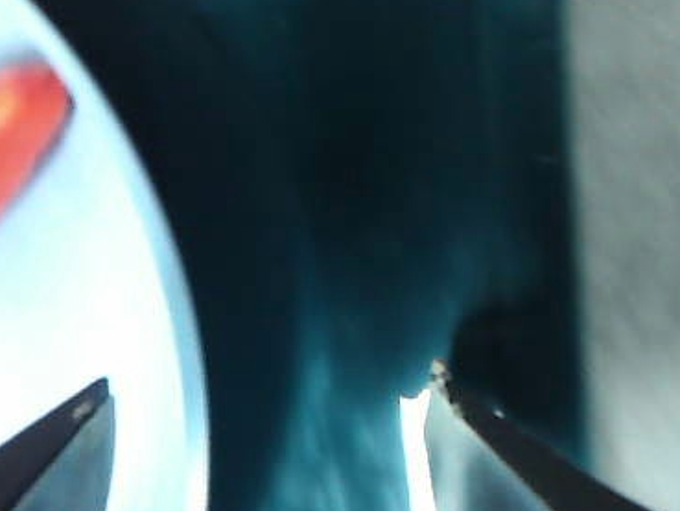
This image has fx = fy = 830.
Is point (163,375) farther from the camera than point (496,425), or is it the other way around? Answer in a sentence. Point (163,375) is deeper.
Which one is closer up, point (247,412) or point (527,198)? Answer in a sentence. I'd say point (527,198).
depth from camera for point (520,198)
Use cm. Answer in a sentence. I'd estimate 14.0cm.
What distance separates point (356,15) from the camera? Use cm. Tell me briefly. 14.3cm, roughly.
